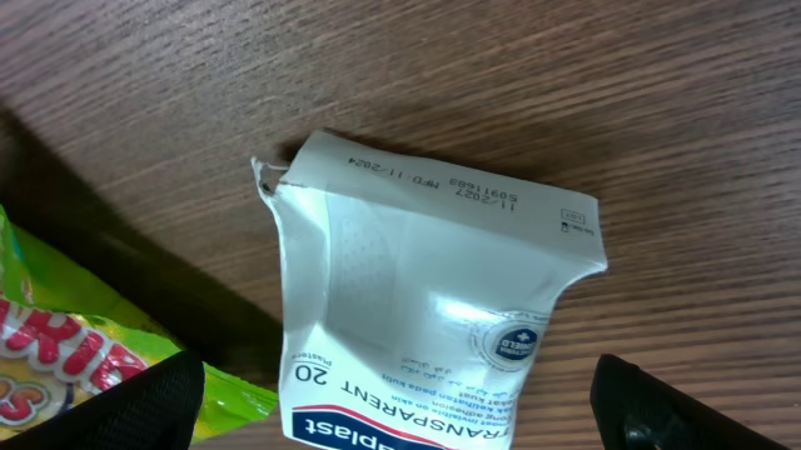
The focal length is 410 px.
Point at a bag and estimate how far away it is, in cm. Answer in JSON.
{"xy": [438, 249], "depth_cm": 9.4}
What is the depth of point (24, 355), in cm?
13.7
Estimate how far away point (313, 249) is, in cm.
10.7
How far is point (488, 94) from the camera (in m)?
0.098
